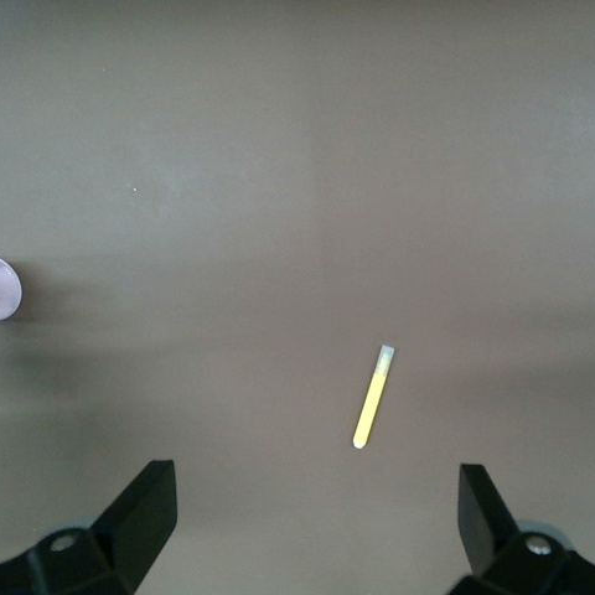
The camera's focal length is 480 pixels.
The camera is 56 centimetres above the table.
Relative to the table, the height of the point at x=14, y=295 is 2 centimetres.
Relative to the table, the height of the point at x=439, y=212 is 0 centimetres.
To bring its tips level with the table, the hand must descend 41 centimetres.
